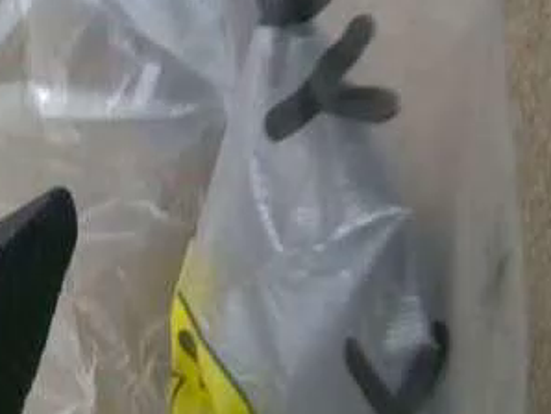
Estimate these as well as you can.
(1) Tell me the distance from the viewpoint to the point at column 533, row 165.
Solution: Maybe 37 cm.
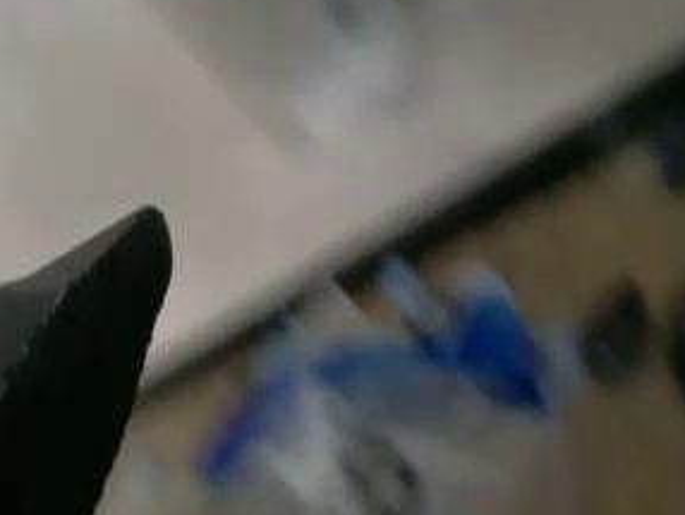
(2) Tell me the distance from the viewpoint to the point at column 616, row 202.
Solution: Maybe 58 cm.
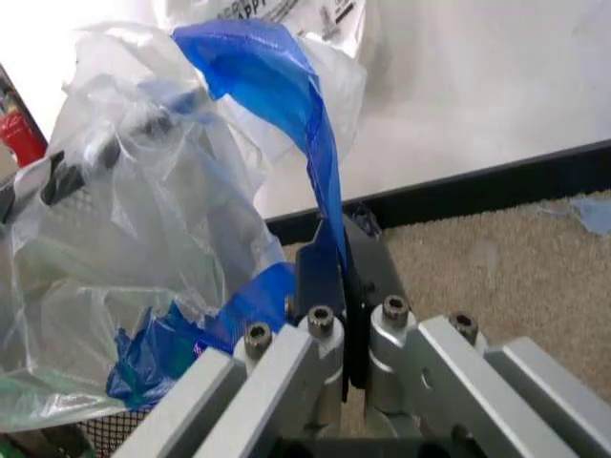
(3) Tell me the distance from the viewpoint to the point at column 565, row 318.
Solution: Maybe 30 cm.
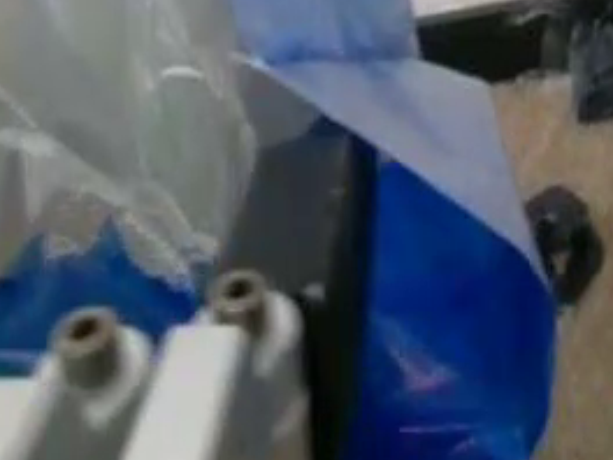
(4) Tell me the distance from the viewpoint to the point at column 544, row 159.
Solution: Maybe 49 cm.
